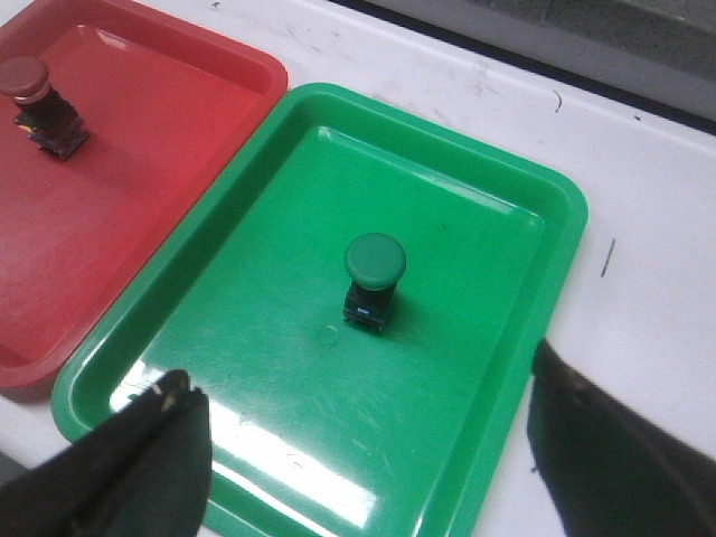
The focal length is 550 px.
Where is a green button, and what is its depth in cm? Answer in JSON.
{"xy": [376, 262], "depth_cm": 33.1}
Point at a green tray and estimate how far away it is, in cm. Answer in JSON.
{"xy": [351, 430], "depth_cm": 35.3}
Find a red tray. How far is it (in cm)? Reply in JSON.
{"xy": [170, 95], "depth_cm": 49.0}
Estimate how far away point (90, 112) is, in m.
0.476
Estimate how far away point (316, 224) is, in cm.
43.0
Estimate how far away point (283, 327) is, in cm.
38.6
